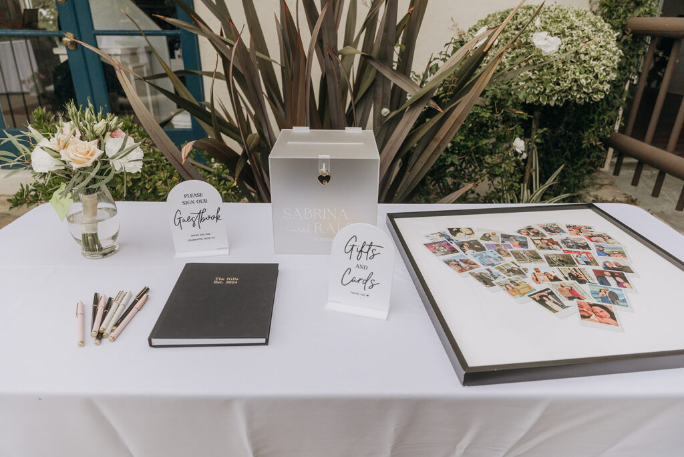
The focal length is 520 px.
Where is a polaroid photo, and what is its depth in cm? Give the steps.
Pixel: (551, 302)
Opposite edges: (532, 292), (572, 313)
Apparent size = √((572 - 532)² + (313 - 292)²) = 45 px
Actual size ≈ 9.1 cm
Distance = focal length · actual size / apparent size = 520 · 9.1 / 45 = 105.2 cm
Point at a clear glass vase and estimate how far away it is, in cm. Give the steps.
Pixel: (94, 223)
Opposite edges: (89, 189), (100, 257)
Apparent size = √((100 - 89)² + (257 - 189)²) = 69 px
Actual size ≈ 16.0 cm
Distance = focal length · actual size / apparent size = 520 · 16.0 / 69 = 120.6 cm
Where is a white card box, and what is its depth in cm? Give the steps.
Pixel: (314, 199)
Opposite edges: (284, 252), (353, 129)
Apparent size = √((353 - 284)² + (252 - 129)²) = 141 px
Actual size ≈ 32.7 cm
Distance = focal length · actual size / apparent size = 520 · 32.7 / 141 = 120.6 cm
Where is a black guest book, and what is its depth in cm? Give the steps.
Pixel: (218, 306)
Opposite edges: (149, 333), (274, 286)
Apparent size = √((274 - 149)² + (333 - 286)²) = 134 px
Actual size ≈ 26.7 cm
Distance = focal length · actual size / apparent size = 520 · 26.7 / 134 = 103.6 cm
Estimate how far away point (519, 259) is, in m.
1.198
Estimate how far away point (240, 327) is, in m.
0.997
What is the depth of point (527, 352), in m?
0.927
